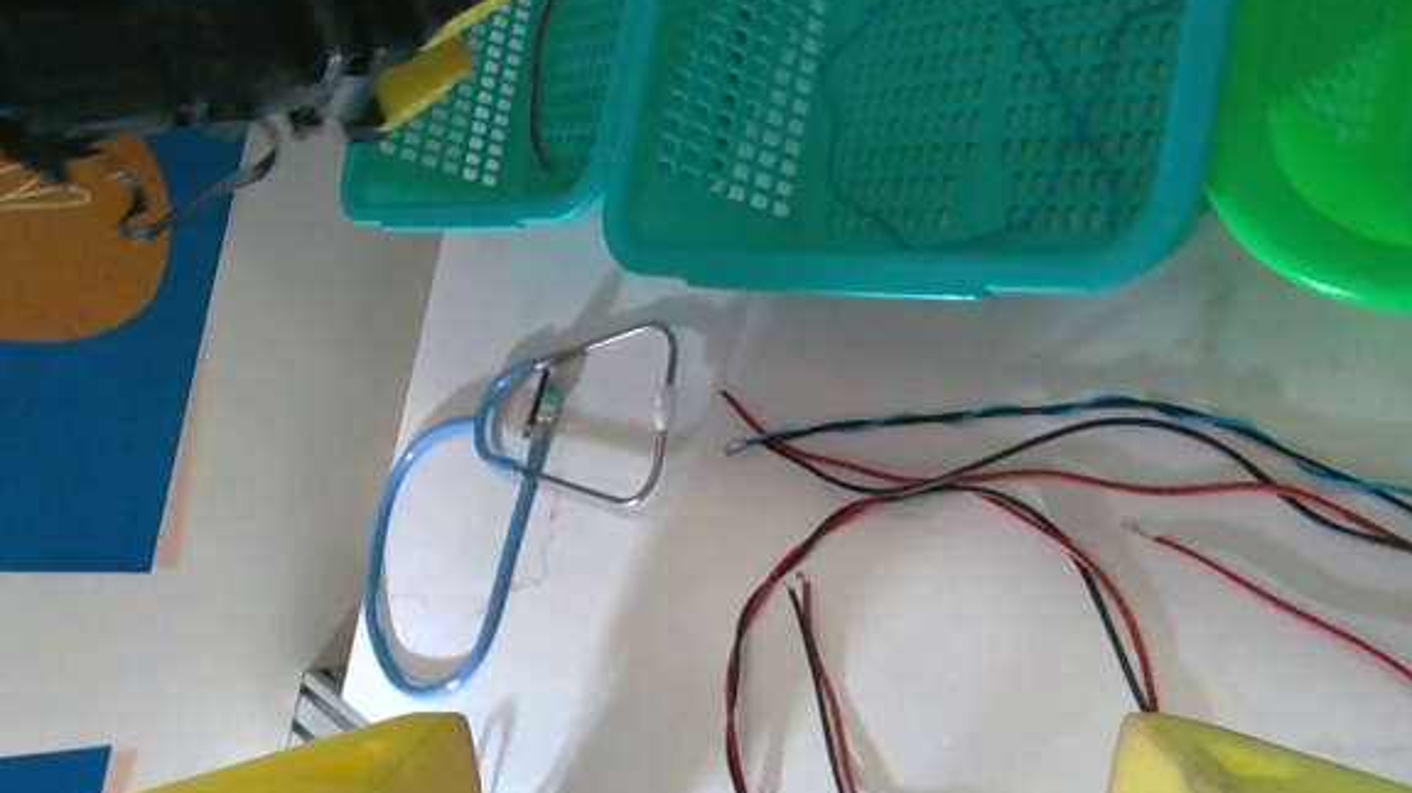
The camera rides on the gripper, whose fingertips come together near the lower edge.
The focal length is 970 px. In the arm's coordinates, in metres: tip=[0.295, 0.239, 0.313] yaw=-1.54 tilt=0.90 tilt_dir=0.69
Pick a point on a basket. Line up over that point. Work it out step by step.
Basket: pixel (1393, 133)
Going straight down, the gripper lands at: (1331, 658)
Gap right in the picture ≈ 0.037 m
Gap up in the picture ≈ 0.176 m
Picture right, in the arm's axes = (cos(yaw), sin(yaw)) = (cos(-1.54), sin(-1.54)) = (0.031, -1.000)
Picture up, in the arm's axes = (-sin(yaw), cos(yaw)) = (1.000, 0.031)
Move = gap right * picture right + gap up * picture up = 0.037 * (0.031, -1.000) + 0.176 * (1.000, 0.031) = (0.177, -0.032) m
New position = tip + move = (0.295, 0.239) + (0.177, -0.032) = (0.472, 0.207) m
Length of the move = sqrt(0.177^2 + (-0.032)^2) = 0.180 m
Already lined up (within 0.02 m)? 0.180 >= 0.02, so no
